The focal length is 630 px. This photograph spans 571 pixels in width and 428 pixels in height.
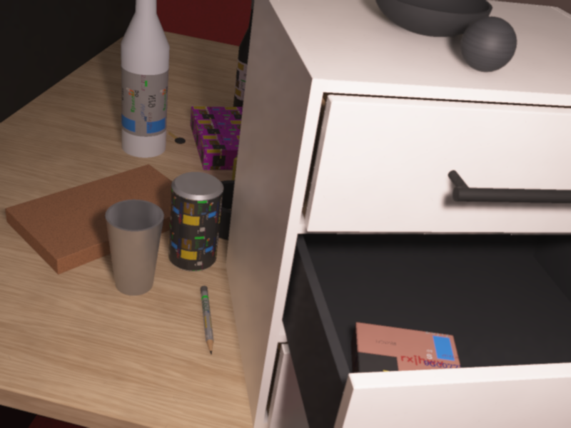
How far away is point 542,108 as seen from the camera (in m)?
0.491

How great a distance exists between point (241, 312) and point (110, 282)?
7.50 inches

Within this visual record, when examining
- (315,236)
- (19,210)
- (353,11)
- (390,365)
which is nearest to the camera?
(390,365)

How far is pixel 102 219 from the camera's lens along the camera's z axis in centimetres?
88.2

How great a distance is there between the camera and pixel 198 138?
1117 millimetres

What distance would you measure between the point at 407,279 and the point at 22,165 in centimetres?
66.5

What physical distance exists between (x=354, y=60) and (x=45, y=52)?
91.2cm

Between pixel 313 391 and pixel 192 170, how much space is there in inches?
25.40

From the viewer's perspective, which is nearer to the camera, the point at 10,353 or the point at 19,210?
the point at 10,353

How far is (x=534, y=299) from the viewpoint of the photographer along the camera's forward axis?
678mm

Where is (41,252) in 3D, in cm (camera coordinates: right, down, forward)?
(-32.0, 5.0, 82.8)

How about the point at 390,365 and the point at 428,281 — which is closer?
the point at 390,365

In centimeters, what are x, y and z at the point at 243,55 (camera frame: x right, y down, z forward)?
(-7.9, -30.0, 120.0)

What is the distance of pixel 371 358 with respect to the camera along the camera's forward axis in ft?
1.756

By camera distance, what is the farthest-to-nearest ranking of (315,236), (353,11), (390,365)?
(315,236)
(353,11)
(390,365)

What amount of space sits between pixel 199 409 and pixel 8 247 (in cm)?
36.7

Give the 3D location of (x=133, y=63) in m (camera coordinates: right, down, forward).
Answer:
(-0.239, -0.238, 0.997)

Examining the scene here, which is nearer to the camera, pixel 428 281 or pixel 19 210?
pixel 428 281

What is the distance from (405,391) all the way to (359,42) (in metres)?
0.287

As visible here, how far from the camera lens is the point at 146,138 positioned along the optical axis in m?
1.070

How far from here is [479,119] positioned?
1.564 feet

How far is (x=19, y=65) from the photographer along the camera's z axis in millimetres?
1140

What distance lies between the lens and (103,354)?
712 millimetres
